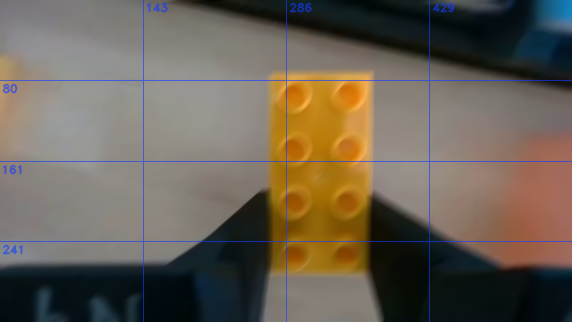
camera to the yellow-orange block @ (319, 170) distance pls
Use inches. 3.6in
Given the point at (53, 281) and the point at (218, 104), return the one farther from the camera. The point at (218, 104)
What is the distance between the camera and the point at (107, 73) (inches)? 6.3in
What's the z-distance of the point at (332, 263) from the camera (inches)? 3.6in
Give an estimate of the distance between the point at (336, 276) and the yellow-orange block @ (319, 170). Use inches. 3.8in
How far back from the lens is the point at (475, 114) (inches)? 6.3in
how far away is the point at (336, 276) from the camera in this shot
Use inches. 6.4in
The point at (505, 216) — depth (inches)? 6.4in
